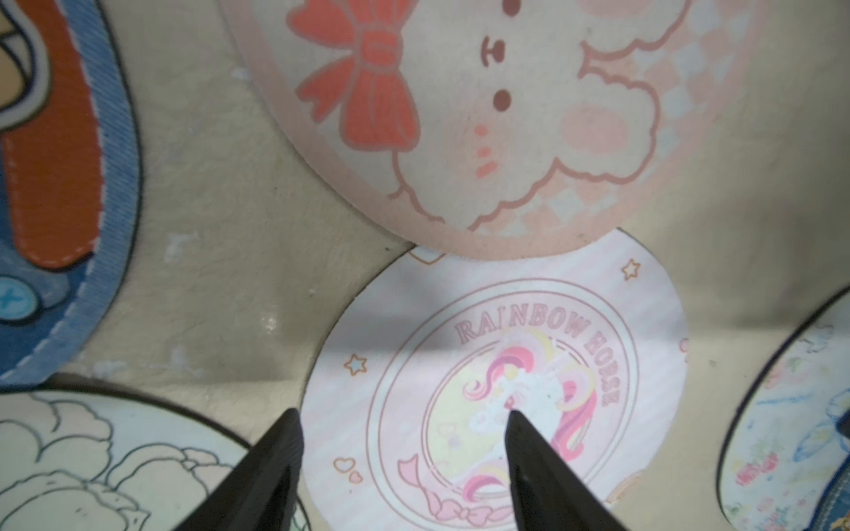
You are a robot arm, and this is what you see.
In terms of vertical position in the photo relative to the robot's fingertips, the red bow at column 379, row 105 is further up.
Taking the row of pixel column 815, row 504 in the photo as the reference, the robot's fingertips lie above it.
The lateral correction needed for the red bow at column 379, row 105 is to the left.
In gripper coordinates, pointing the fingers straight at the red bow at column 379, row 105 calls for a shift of 0.011 m to the left and 0.086 m up.
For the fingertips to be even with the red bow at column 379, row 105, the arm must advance 0.036 m.
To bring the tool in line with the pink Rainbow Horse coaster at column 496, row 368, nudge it right.
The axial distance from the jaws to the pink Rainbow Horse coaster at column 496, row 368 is 0.029 m.
